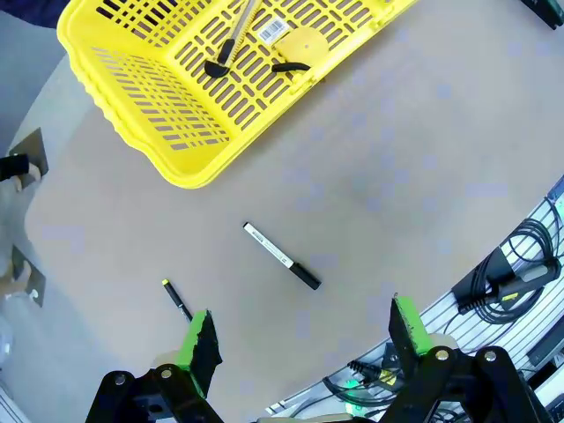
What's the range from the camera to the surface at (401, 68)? The depth is 381 millimeters.
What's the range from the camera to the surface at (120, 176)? The depth is 460 millimeters.
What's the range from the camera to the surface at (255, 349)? The depth is 487 millimeters.
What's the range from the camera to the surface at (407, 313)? The depth is 120 millimeters.
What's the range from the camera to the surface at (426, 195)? The depth is 409 millimeters.
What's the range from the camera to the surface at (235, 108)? The depth is 419 millimeters.
